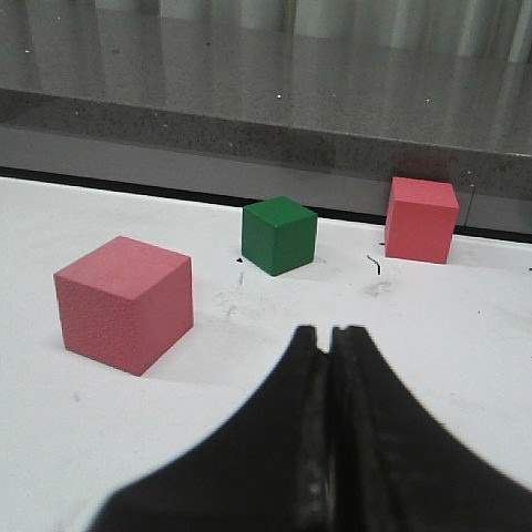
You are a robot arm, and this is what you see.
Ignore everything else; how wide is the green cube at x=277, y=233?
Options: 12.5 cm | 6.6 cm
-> 6.6 cm
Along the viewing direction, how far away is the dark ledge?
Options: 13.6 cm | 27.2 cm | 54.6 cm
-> 54.6 cm
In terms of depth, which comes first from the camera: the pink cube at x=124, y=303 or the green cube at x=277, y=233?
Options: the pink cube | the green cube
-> the pink cube
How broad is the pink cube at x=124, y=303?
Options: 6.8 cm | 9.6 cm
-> 9.6 cm
